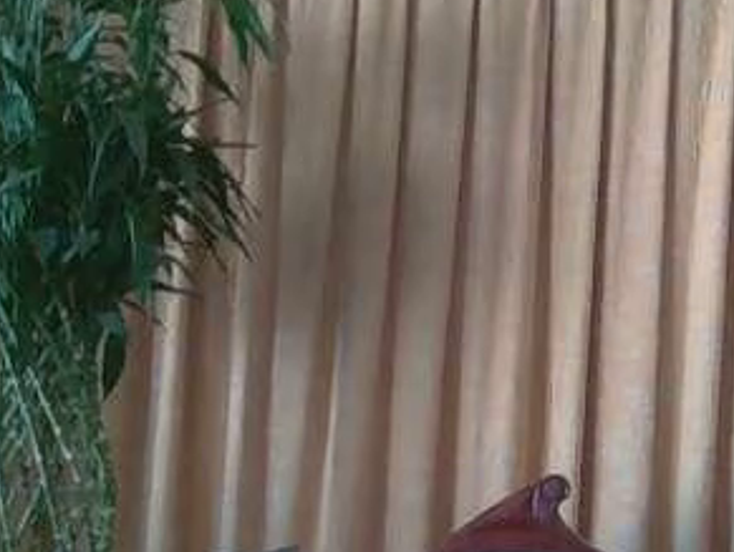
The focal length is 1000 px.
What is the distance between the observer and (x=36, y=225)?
1.98 m

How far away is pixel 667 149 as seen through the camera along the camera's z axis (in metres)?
2.54

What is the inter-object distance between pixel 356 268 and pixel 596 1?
952 millimetres

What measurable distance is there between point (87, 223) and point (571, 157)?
1.24 metres

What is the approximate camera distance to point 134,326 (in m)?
2.72

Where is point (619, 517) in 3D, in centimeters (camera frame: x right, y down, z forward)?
(63.9, 61.5, 243.6)

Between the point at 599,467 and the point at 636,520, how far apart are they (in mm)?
163

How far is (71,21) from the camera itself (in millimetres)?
2242

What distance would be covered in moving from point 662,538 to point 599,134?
105.7 centimetres

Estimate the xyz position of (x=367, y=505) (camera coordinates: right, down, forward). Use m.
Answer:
(0.003, 0.606, 2.607)

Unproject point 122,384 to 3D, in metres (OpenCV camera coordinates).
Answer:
(-0.644, 0.293, 2.730)

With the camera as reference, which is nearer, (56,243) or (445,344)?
(56,243)

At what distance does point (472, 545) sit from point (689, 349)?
2.820 ft

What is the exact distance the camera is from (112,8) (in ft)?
7.27

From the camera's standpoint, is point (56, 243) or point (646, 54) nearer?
point (56, 243)

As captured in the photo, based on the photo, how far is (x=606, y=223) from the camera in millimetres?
2547

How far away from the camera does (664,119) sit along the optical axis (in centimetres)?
254.7

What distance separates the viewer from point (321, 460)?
2639mm

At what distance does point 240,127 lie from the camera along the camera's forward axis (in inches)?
109.00

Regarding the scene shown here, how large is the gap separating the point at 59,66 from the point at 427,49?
105.6 cm
